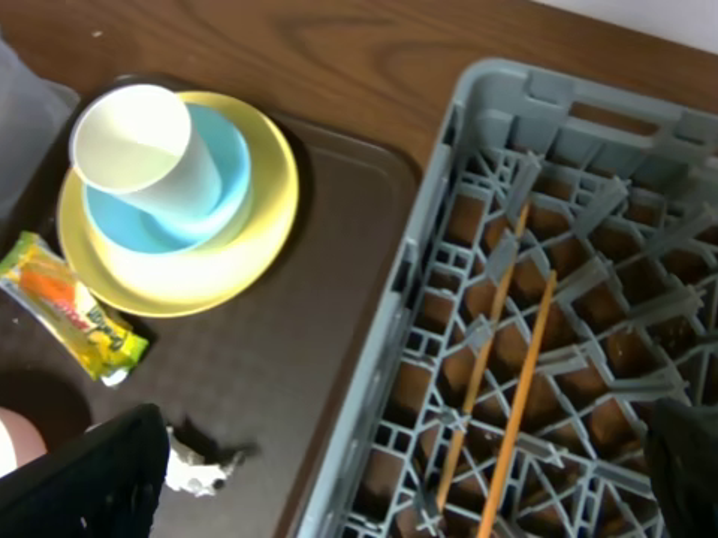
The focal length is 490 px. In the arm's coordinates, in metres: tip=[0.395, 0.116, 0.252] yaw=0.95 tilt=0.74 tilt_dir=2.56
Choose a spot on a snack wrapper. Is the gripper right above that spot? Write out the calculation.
Snack wrapper: pixel (33, 275)
Spot straight below the gripper: (409, 429)
Offset right in the image ~ -0.289 m
Offset up in the image ~ 0.108 m
Image right, in the arm's axes = (cos(yaw), sin(yaw)) = (cos(0.95), sin(0.95)) = (0.582, 0.813)
Image up, in the arm's axes = (-sin(yaw), cos(yaw)) = (-0.813, 0.582)
Move = offset right * image right + offset up * image up = -0.289 * (0.582, 0.813) + 0.108 * (-0.813, 0.582) = (-0.256, -0.172) m
Goal = tip + move = (0.395, 0.116) + (-0.256, -0.172) = (0.139, -0.056) m
Distance to move = sqrt((-0.256)**2 + (-0.172)**2) = 0.308 m
Lined up (within 0.02 m)? 0.308 >= 0.02, so no
